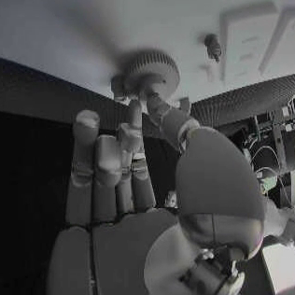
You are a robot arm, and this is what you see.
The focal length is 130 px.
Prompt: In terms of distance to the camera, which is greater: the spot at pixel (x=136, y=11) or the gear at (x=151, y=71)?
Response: gear at (x=151, y=71)

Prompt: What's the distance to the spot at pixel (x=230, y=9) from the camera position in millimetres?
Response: 60

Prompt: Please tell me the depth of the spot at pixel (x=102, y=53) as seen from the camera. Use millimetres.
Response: 99

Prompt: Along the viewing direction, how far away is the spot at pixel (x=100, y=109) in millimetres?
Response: 222

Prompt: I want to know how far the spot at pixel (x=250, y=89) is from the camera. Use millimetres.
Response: 206

